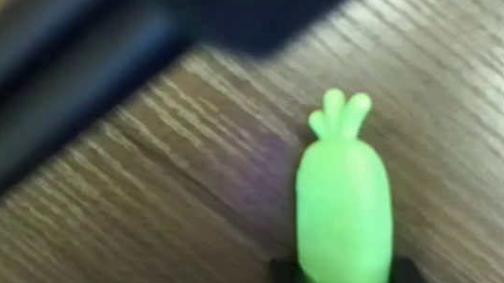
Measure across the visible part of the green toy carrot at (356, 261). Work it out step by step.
Physical span ≈ 2.2 cm
Edges: (296, 261), (393, 261)
Apparent span = 393 − 296 = 97 px
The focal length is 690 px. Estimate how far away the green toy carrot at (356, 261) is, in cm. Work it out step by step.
Depth = focal length × physical span / apparent span = 690 × 2.2 / 97 = 15.6 cm
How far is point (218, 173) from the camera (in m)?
0.171
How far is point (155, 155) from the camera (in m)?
0.171
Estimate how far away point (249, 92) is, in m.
0.168
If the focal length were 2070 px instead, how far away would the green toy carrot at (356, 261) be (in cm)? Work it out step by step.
Depth = focal length × physical span / apparent span = 2070 × 2.2 / 97 = 46.9 cm
